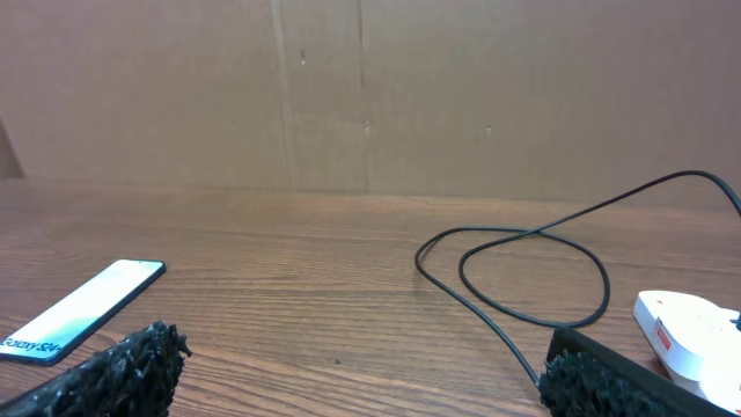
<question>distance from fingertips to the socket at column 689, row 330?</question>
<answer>29.6 cm away.</answer>
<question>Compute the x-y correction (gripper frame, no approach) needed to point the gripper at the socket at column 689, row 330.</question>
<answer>It's 23.2 cm right and 12.2 cm down.</answer>
